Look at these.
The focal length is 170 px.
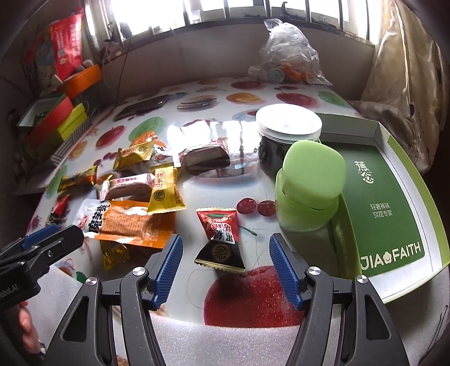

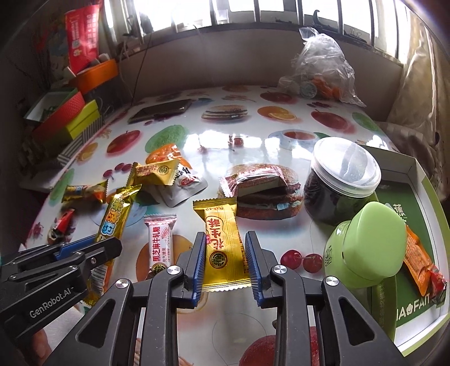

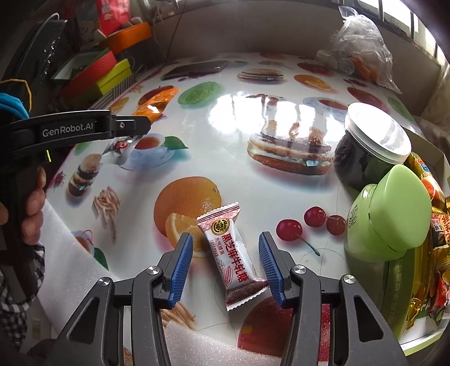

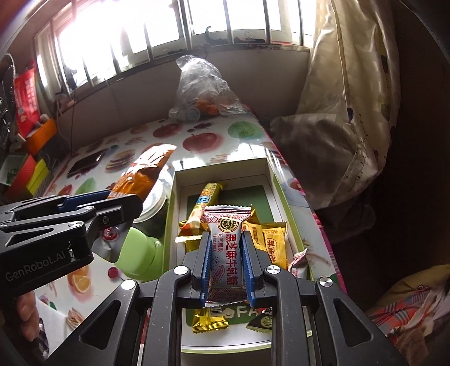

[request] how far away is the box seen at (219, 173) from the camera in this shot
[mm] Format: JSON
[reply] {"answer_mm": 275}
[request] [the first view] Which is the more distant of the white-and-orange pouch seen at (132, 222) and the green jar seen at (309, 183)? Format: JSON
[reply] {"answer": "white-and-orange pouch"}
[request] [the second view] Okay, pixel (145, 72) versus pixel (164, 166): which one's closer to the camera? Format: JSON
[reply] {"answer": "pixel (164, 166)"}
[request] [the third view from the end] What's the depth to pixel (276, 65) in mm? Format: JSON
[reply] {"answer_mm": 427}
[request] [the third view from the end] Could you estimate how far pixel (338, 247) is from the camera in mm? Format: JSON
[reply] {"answer_mm": 97}
